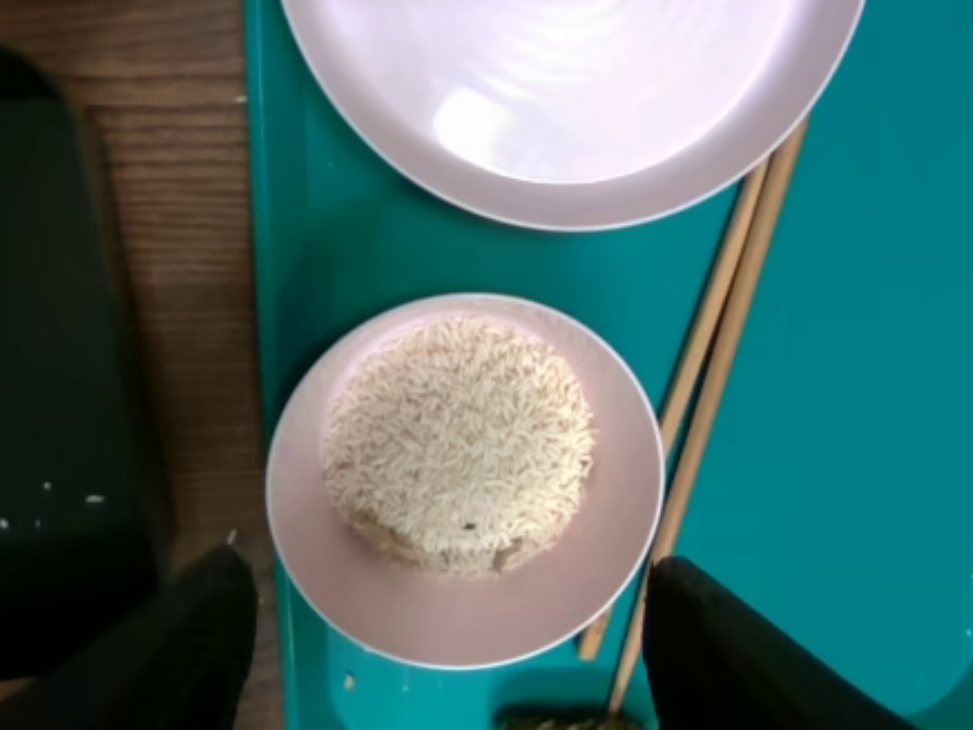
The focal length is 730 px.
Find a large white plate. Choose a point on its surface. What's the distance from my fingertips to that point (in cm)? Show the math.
Where the fingertips would meet: pixel (445, 586), depth: about 9.5 cm
Large white plate: pixel (572, 70), depth: about 23.8 cm
Forward = object depth - fingertip depth = 23.8 - 9.5 = 14.3 cm
Right of the fingertips: about 4.0 cm
Down from the fingertips: about -11.9 cm
Straight-line distance = sqrt(forward^2 + right^2 + down^2) = sqrt(14.3^2 + 4.0^2 + (-11.9)^2) = 19.0 cm
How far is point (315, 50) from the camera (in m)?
0.21
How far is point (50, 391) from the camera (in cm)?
24.3
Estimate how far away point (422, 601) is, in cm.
24.5
